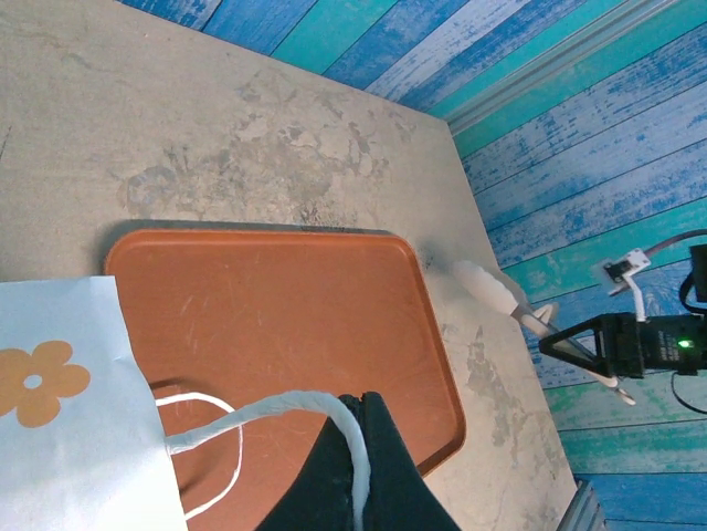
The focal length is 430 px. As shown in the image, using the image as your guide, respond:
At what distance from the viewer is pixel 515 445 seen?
62.8 cm

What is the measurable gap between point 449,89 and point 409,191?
0.26 m

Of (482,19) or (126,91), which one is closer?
(126,91)

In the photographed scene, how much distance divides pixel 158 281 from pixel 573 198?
27.74 inches

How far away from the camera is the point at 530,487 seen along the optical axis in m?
0.62

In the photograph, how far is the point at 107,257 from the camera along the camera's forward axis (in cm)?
29.5

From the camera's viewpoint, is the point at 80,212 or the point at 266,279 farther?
the point at 266,279

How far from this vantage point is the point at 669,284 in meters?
0.68

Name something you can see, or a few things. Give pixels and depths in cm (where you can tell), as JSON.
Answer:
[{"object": "bag", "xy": [66, 443]}, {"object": "tray", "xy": [277, 310], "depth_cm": 39.1}]

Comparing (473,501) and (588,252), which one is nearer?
(473,501)

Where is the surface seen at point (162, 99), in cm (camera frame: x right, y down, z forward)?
(-17.0, -14.8, 37.9)

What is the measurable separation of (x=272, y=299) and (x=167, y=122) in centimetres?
18.0

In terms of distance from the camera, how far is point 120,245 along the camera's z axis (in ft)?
1.00

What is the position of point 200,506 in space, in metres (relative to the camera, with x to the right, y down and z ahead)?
(-0.104, 0.161, 0.287)

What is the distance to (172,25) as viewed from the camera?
0.42 meters

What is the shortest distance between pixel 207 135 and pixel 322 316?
203mm

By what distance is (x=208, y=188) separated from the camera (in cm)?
38.4

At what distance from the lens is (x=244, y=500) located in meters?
0.31
